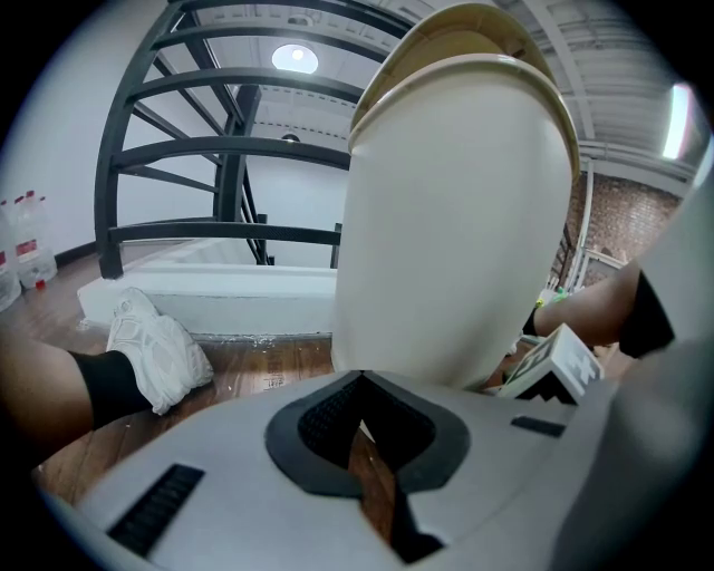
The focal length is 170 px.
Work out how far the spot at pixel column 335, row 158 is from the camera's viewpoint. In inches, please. 11.9
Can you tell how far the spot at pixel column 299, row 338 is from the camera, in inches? 13.1
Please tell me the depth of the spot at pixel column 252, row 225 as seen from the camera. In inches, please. 11.6
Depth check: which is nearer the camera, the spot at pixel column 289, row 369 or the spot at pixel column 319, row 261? spot at pixel column 289, row 369
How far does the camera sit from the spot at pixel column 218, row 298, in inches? 10.3
